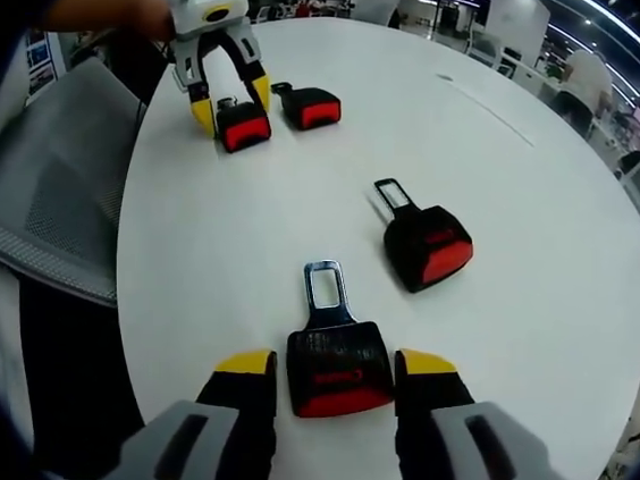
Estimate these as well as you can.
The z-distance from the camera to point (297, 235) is 6.8 inches.
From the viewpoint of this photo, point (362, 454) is 3.6 inches away.
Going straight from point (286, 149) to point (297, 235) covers 4.3 inches.
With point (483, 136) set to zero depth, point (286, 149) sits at -2.1 inches.
